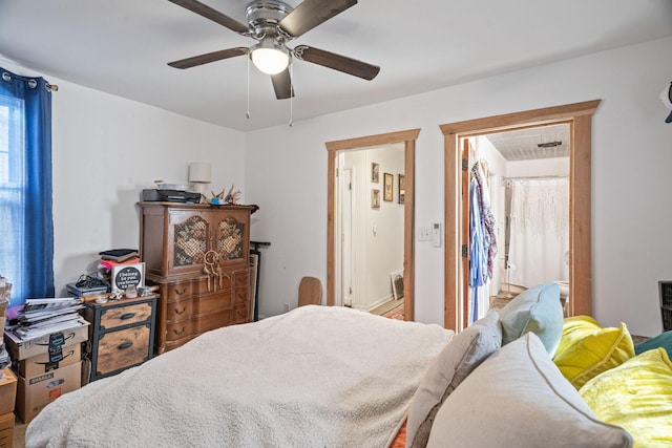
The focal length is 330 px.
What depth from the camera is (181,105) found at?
319 cm

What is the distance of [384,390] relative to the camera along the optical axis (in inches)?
49.3

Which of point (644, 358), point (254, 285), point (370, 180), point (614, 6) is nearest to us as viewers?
point (644, 358)

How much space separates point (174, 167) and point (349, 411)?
3.18 meters

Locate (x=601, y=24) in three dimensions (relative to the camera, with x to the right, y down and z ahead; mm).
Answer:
(1472, -1107, 1812)

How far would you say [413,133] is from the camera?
9.44ft

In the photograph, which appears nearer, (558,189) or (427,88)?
(427,88)

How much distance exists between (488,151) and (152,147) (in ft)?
13.6

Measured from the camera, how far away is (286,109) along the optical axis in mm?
3285

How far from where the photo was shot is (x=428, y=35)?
192 centimetres

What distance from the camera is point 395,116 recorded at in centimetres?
299

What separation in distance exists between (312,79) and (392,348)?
6.64ft

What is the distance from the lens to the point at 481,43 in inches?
79.4

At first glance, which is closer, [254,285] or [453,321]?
[453,321]

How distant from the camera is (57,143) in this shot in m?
2.61

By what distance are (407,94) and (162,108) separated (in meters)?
2.43

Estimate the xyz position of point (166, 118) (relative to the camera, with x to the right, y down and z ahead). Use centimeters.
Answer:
(-175, -109, 337)

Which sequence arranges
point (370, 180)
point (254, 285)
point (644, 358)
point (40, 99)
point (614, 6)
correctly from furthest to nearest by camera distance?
point (370, 180)
point (254, 285)
point (40, 99)
point (614, 6)
point (644, 358)

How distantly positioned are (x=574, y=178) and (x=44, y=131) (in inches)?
149

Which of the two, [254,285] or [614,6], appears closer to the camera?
[614,6]

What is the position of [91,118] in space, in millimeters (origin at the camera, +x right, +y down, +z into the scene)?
(-2098, -912, 2807)

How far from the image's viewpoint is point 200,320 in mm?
3156

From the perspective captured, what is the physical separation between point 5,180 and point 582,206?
13.0 feet
